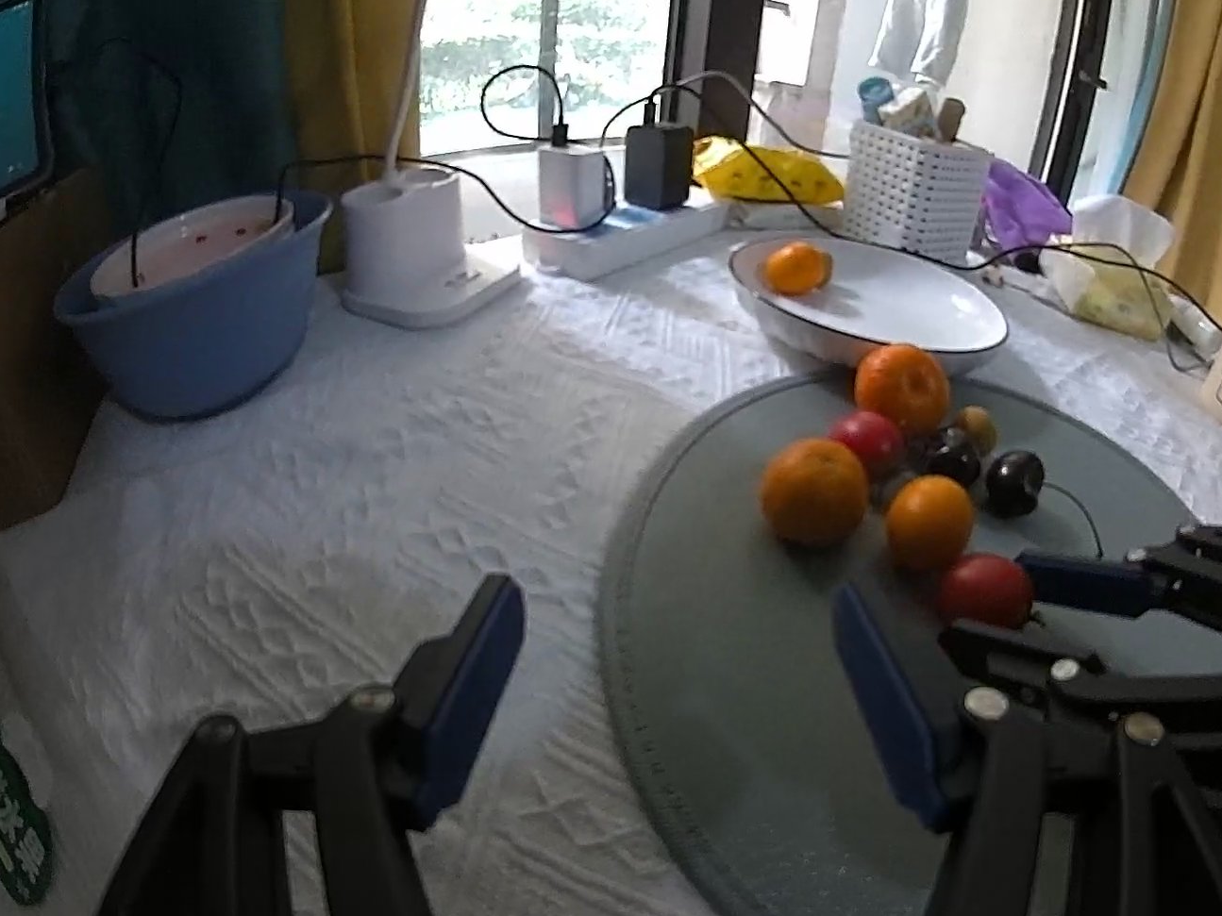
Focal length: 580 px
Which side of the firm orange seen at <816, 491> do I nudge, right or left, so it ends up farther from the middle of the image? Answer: Left
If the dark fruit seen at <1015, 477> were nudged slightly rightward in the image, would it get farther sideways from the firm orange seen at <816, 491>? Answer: Yes
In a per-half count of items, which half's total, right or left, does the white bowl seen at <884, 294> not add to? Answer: Left
